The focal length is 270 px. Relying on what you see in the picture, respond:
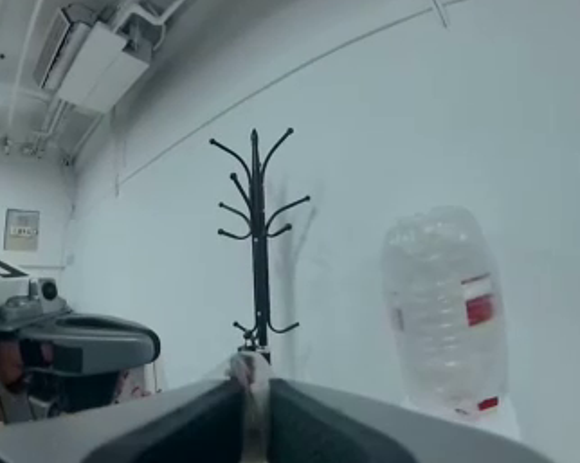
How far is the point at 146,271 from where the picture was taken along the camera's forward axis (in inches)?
70.12

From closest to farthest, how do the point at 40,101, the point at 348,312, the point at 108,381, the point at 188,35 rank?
the point at 108,381 < the point at 348,312 < the point at 188,35 < the point at 40,101

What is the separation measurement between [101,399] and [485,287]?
0.711 metres

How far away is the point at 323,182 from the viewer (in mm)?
1085

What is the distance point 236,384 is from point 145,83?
2.941 metres

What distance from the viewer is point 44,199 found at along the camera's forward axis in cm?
297.1

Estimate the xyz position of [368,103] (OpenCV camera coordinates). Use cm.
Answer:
(31.3, -49.8, 101.4)

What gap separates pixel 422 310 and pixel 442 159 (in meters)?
0.531

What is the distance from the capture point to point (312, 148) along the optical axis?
1.131 metres

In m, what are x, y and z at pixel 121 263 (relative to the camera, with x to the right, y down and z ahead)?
(-1.444, 0.275, 2.057)

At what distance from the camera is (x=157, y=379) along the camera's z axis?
1561 millimetres

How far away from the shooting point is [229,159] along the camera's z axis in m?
1.407

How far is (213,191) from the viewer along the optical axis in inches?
57.04

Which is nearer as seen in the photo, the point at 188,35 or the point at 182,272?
the point at 182,272

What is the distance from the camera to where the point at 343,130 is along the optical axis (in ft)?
3.483

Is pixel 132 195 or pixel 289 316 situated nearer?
pixel 289 316

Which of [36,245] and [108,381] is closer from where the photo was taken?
[108,381]

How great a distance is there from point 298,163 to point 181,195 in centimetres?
86.3

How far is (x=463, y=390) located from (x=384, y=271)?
0.350 meters

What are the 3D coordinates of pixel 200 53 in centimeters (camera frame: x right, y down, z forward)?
(-61.6, -131.9, 172.8)

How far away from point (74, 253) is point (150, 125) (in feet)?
7.636

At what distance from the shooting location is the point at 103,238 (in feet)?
7.761

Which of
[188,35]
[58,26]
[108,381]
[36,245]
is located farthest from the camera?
[36,245]
